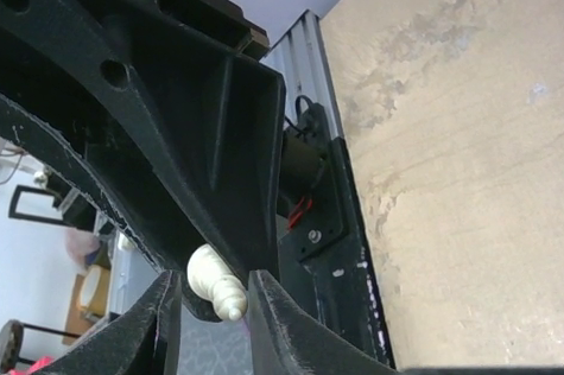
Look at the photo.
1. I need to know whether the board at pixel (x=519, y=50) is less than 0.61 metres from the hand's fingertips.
yes
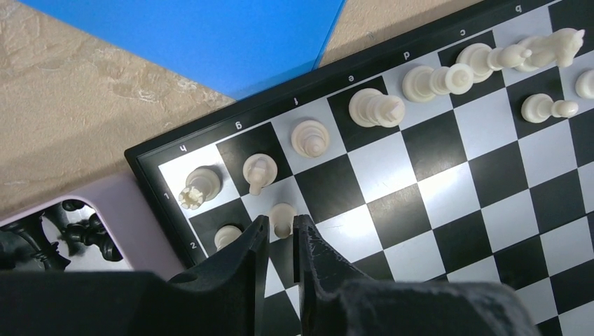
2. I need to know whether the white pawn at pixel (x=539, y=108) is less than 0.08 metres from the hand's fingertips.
no
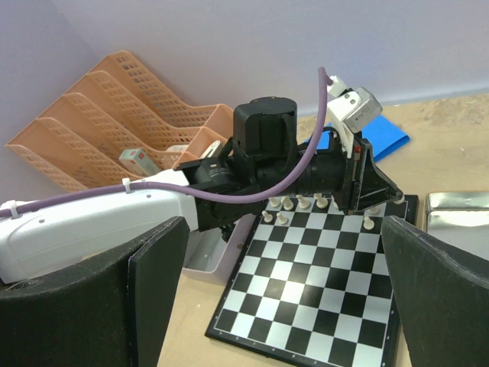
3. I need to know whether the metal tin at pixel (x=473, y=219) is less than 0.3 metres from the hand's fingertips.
no
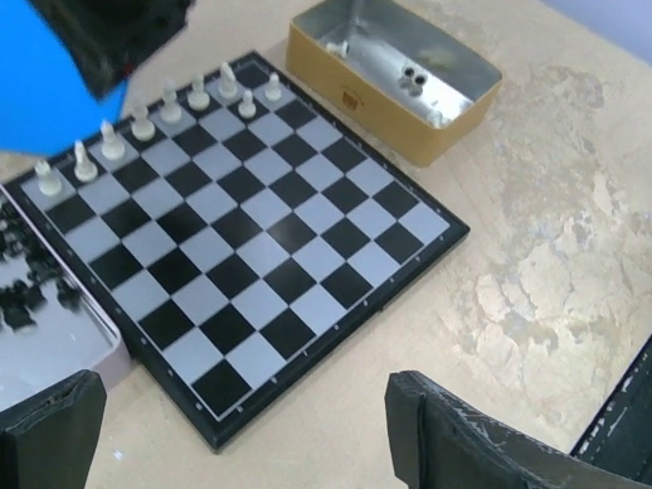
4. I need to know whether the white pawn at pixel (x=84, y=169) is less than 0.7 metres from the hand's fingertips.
yes
